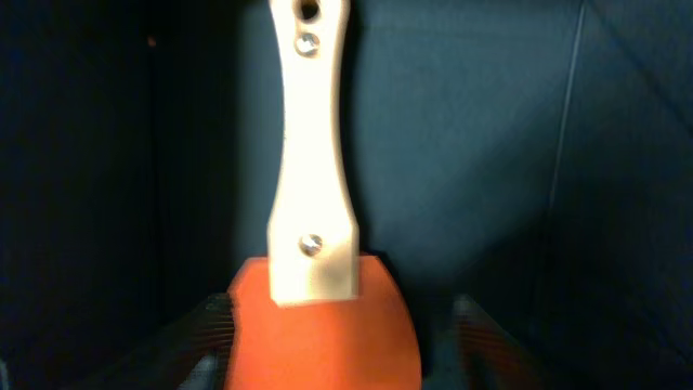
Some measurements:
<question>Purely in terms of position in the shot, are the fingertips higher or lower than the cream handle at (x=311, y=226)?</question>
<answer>lower</answer>
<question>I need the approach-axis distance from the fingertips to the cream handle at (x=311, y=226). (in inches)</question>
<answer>1.9 in</answer>
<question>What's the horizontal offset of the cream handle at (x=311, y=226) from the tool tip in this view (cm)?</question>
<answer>left: 1.3 cm</answer>
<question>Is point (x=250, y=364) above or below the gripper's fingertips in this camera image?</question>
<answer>below</answer>
